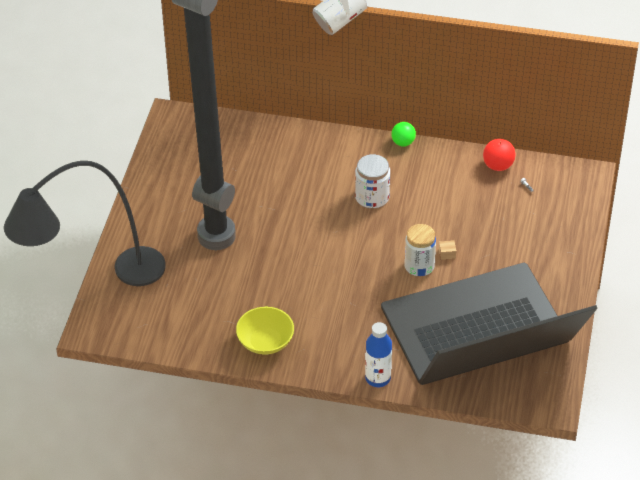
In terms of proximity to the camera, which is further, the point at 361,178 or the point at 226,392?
the point at 226,392

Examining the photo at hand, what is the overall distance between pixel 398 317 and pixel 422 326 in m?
0.06

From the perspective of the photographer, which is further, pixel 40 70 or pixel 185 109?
pixel 40 70

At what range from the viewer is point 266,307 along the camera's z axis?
3972 mm

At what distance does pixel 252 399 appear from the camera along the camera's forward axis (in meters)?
4.62

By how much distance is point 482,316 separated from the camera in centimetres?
398.8

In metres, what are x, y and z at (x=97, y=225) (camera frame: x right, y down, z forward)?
(-0.603, -0.039, 5.027)

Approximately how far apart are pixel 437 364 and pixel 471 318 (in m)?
0.26

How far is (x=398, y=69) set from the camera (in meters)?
4.44

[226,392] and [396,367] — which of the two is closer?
[396,367]

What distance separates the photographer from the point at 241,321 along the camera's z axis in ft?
12.97

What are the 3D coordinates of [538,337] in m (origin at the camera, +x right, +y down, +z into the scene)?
(0.450, 0.201, 3.821)

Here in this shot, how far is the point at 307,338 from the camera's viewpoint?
156.13 inches

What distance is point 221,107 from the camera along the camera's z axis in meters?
4.45

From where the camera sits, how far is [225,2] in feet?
14.43

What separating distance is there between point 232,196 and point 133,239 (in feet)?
0.78

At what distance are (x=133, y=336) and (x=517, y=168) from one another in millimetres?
992

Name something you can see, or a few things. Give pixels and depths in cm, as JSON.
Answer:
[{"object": "laptop", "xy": [477, 318], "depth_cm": 398.4}, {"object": "jar", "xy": [372, 181], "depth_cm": 415.6}]
